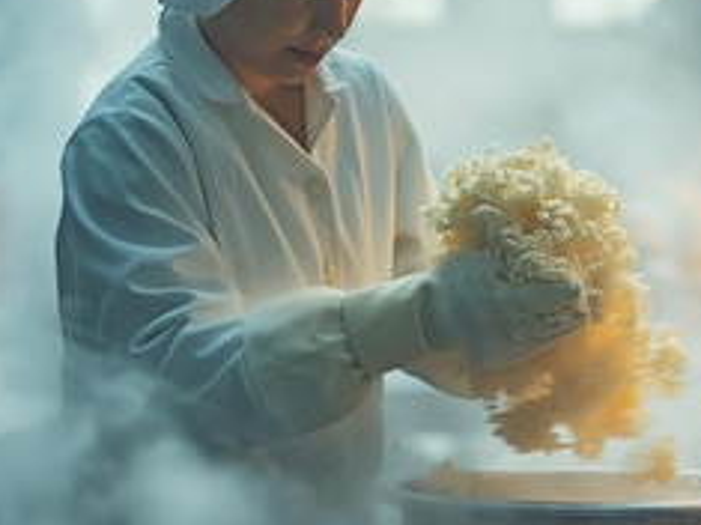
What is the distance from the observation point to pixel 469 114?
47.6 feet

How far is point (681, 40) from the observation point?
1264cm

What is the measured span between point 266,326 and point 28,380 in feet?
10.1

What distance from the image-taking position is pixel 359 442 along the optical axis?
10.4 feet

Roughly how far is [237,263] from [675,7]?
354 inches

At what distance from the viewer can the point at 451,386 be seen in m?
2.92

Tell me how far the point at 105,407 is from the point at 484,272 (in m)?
0.83

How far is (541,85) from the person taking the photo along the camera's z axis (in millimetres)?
16906

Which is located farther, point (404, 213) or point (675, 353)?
point (404, 213)

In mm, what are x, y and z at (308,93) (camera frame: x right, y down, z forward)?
(-73, -301, 3280)

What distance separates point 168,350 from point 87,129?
48 centimetres

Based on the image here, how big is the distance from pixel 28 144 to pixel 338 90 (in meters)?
7.45

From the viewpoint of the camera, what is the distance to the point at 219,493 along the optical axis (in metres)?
3.01

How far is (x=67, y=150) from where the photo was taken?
3.08 meters

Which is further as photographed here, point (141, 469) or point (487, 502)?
point (141, 469)

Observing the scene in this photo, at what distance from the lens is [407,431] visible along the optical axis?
20.7 feet

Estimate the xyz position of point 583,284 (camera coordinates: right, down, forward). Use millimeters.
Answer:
(326, 31, 2535)

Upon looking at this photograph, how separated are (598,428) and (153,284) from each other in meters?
0.72

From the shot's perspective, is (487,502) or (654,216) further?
(654,216)

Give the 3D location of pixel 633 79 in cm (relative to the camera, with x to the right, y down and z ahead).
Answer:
(240, -156, 1528)

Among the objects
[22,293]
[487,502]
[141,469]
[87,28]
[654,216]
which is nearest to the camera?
[487,502]

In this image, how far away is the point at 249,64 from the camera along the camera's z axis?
3.19m

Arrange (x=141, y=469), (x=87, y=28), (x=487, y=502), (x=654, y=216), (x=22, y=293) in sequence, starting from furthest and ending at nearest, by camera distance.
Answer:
(x=654, y=216) > (x=87, y=28) > (x=22, y=293) > (x=141, y=469) > (x=487, y=502)
